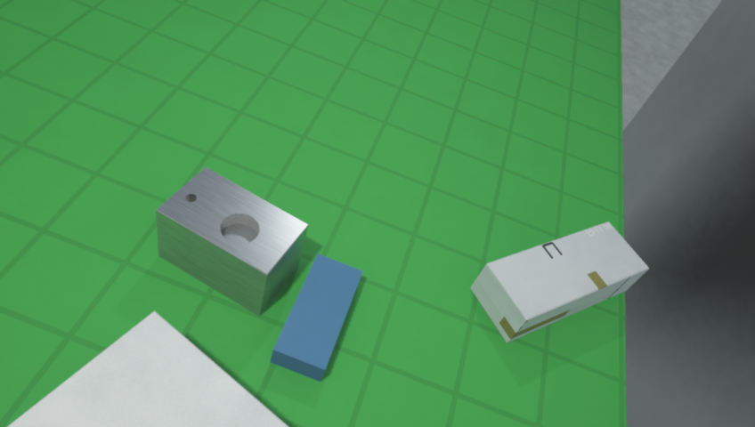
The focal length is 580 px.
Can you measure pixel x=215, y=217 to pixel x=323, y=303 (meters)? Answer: 0.08 m.
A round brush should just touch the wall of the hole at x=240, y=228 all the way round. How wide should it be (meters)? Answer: 0.02 m.
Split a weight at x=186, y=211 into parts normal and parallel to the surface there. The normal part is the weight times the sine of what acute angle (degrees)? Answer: 90 deg.
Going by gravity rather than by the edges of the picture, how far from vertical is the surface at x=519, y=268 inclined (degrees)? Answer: 90 deg.
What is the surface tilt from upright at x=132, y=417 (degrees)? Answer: 90 deg.
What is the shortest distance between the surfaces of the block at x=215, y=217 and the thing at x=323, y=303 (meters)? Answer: 0.01 m.
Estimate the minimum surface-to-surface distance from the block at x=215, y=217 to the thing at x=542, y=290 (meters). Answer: 0.12 m.
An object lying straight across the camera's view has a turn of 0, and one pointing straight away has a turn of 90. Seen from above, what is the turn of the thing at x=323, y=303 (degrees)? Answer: 74 deg.
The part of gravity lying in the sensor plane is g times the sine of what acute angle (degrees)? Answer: 42 deg.
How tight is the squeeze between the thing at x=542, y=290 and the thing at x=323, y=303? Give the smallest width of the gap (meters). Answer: 0.08 m.
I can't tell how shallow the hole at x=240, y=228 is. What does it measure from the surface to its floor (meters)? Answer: 0.01 m.
